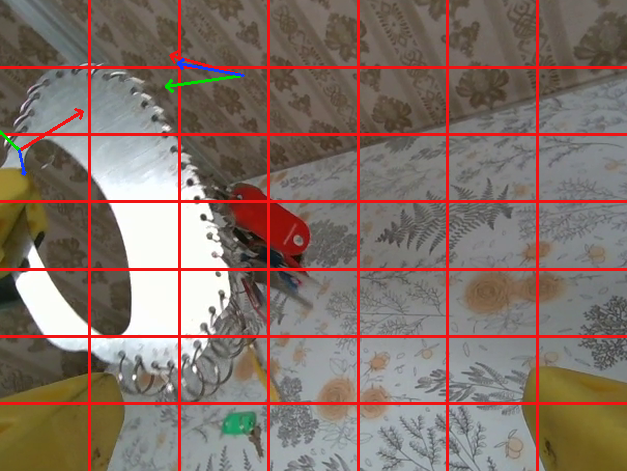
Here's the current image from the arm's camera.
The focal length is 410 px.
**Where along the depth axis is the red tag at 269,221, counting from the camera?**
about 8.3 inches

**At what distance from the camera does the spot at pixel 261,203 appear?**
about 8.4 inches

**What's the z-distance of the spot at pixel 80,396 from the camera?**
about 3.1 inches

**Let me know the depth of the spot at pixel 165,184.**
about 8.1 inches

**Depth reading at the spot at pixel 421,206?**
about 19.1 inches

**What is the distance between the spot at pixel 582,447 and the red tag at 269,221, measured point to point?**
about 6.4 inches

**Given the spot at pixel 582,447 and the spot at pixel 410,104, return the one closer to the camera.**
the spot at pixel 582,447

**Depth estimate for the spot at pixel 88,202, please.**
about 30.9 inches

